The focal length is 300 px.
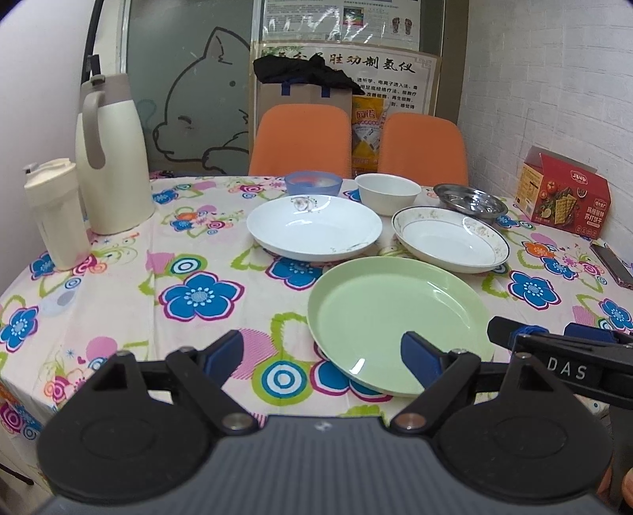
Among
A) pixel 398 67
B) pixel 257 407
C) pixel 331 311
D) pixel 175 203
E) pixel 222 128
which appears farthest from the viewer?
pixel 222 128

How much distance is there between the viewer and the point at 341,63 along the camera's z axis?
121.0 cm

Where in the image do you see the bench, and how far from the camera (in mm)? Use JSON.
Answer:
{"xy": [119, 285], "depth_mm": 284}

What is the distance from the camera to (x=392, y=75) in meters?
1.23

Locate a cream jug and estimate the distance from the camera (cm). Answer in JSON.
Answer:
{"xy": [113, 159], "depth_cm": 33.0}

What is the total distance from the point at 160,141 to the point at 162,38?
64.1 centimetres

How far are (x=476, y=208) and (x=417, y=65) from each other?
113.2cm

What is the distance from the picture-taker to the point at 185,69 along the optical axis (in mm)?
1214

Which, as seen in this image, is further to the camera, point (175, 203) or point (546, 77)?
point (546, 77)

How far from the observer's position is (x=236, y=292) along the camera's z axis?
0.974ft

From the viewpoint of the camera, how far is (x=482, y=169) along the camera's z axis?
1131 millimetres

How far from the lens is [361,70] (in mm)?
1225

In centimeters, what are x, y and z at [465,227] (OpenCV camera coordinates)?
(22.1, -5.7, 43.3)

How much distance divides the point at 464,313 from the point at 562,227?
18.69 inches

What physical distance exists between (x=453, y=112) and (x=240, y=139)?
45.78 inches

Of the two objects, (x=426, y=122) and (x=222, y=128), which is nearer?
(x=426, y=122)

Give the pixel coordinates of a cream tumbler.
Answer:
[55, 214]

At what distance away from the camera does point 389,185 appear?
525mm

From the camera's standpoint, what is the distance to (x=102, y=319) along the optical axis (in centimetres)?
23.6

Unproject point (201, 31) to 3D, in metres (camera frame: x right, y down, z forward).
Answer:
(-0.668, -1.232, 1.092)
